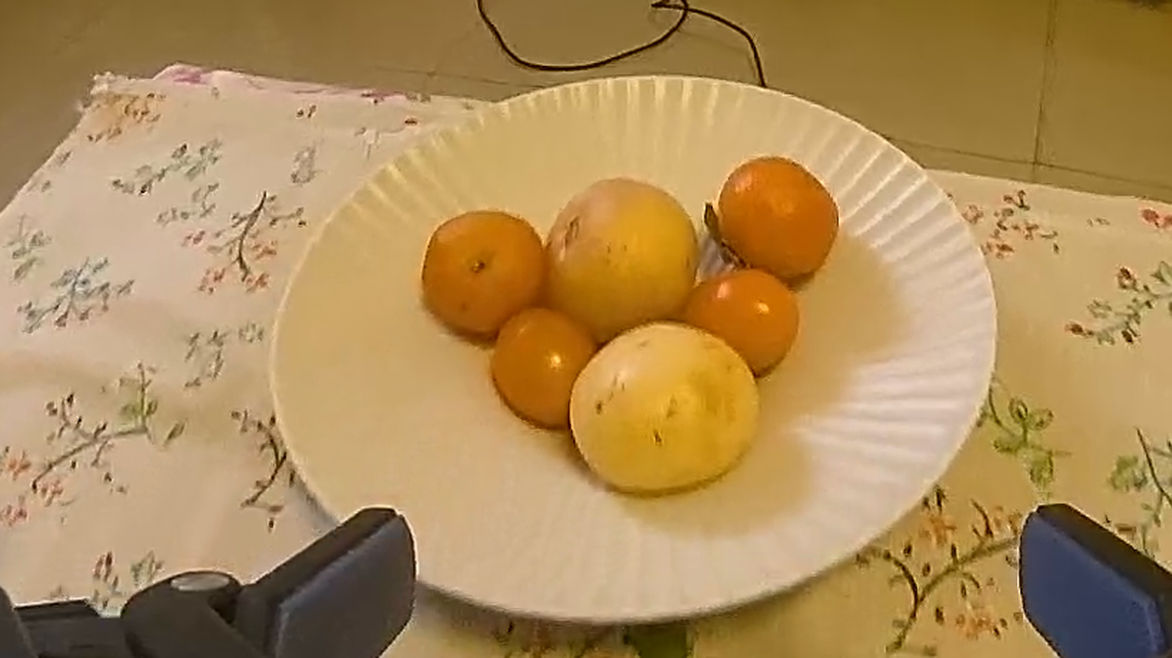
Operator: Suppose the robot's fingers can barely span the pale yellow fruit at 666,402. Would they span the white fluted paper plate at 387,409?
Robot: no
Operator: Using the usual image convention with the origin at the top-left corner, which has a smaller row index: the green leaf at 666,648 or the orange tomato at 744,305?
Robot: the orange tomato
